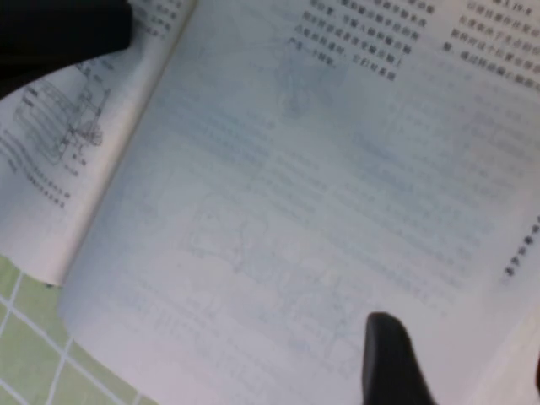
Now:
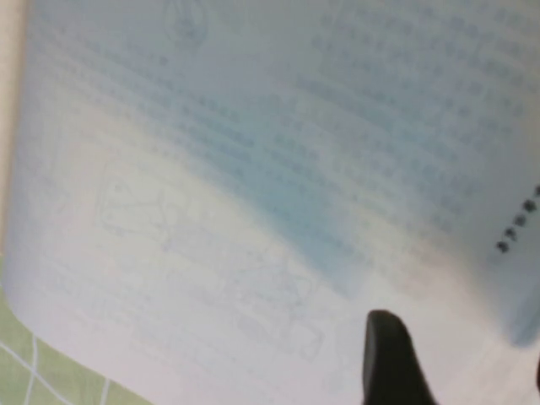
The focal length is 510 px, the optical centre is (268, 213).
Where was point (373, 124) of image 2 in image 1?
[418, 179]
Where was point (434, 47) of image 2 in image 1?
[465, 131]
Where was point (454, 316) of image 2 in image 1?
[472, 330]
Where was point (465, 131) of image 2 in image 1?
[484, 187]
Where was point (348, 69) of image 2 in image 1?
[403, 141]
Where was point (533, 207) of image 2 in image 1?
[531, 241]
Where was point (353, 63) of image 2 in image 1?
[408, 137]
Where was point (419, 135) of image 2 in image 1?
[451, 188]
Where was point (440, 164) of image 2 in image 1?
[465, 209]
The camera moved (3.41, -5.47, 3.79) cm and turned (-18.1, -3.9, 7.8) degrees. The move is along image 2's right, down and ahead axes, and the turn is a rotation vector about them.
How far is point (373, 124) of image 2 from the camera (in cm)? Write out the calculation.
Same point in image 1: (418, 179)
Lens distortion: small
Without the rotation = (418, 179) rotated by (18.1, 3.9, -7.8) degrees = (453, -20)
Disparity in y = -20 - 124 = -144 px
Pixels from centre = -20 - 213 = -233 px
Depth = (focal length × move down - pixels from centre × move ahead) / disparity = (510 × (-5.47) - (-233) × 3.79) / (-144) = (-2789.7 - (-883.07)) / (-144) = -1906.63 / (-144) = 13.2 cm
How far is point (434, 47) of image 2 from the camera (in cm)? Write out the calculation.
Same point in image 1: (465, 131)
Lens distortion: small
Without the rotation = (465, 131) rotated by (18.1, 3.9, -7.8) degrees = (506, -89)
Disparity in y = -89 - 47 = -136 px
Pixels from centre = -89 - 213 = -302 px
Depth = (focal length × move down - pixels from centre × move ahead) / disparity = (510 × (-5.47) - (-302) × 3.79) / (-136) = (-2789.7 - (-1144.58)) / (-136) = -1645.12 / (-136) = 12.1 cm
